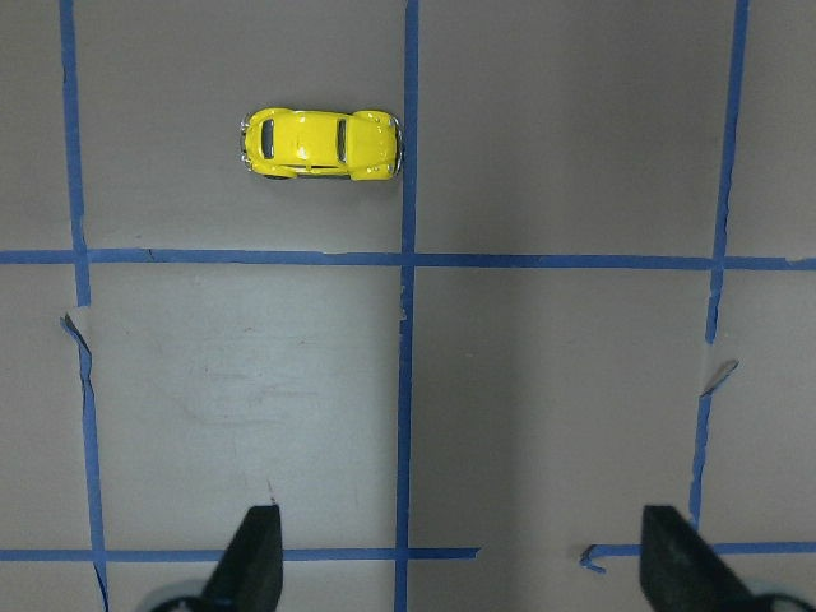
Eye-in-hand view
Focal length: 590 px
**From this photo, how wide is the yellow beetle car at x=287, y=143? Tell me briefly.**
Approximately 1.7 inches.

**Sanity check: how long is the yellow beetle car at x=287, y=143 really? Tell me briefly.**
Maybe 4.5 inches.

